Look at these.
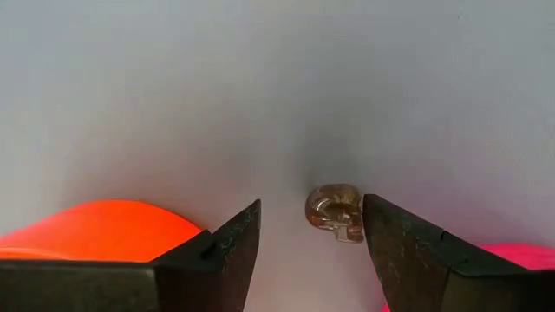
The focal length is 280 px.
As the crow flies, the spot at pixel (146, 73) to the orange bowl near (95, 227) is 0.059 m.
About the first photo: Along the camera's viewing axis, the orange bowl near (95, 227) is 0.100 m out.
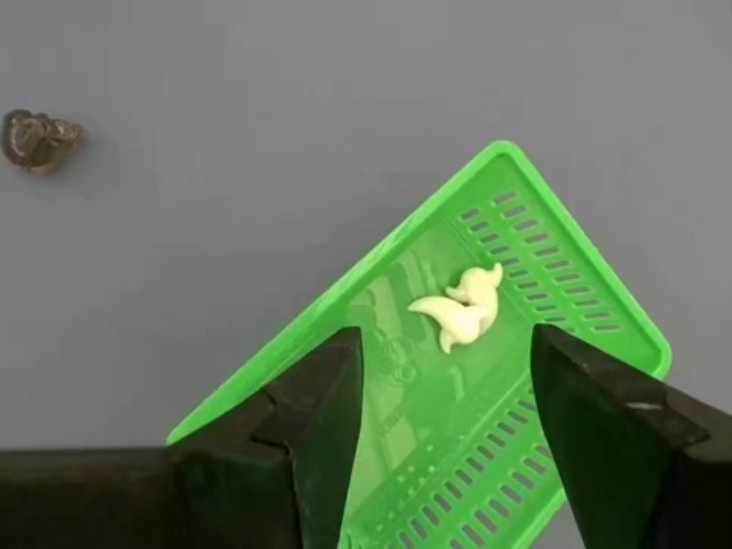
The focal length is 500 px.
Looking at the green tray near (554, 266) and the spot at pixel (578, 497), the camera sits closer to the spot at pixel (578, 497).
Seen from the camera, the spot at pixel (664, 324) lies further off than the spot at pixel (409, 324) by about 0.035 m.
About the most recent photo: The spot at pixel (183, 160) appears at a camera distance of 0.199 m.
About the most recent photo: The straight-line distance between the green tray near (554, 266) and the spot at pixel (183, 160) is 0.152 m.
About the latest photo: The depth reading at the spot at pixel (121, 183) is 0.194 m.
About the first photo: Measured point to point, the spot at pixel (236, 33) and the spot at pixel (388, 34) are 0.052 m apart.
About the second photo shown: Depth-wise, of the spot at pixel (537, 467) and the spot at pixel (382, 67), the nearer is the spot at pixel (537, 467).
